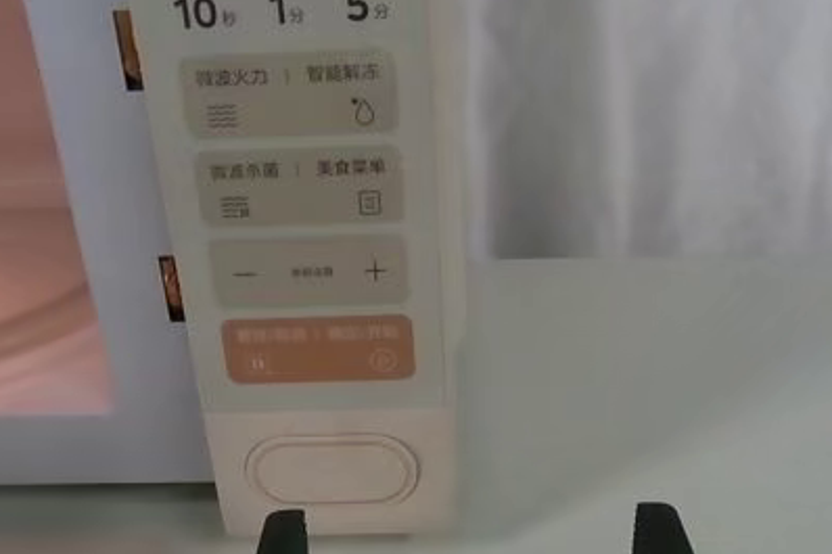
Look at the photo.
Let me check the distance from the orange rectangular key seen at (x=314, y=354) to the button seen at (x=335, y=469).
A: 24.2 centimetres B: 7.9 centimetres C: 4.5 centimetres D: 13.8 centimetres
=> C
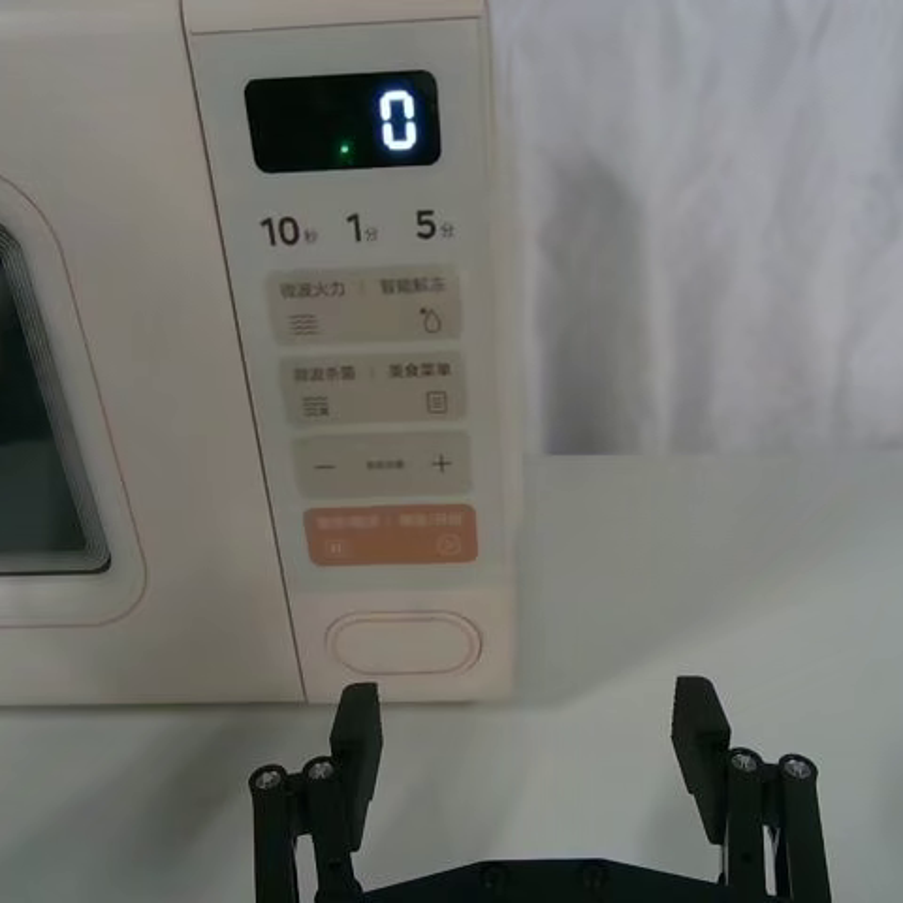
Let me check the distance from the orange key seen at (x=390, y=537) to the button seen at (x=401, y=642).
A: 8.1 centimetres B: 2.5 centimetres C: 4.5 centimetres
=> C
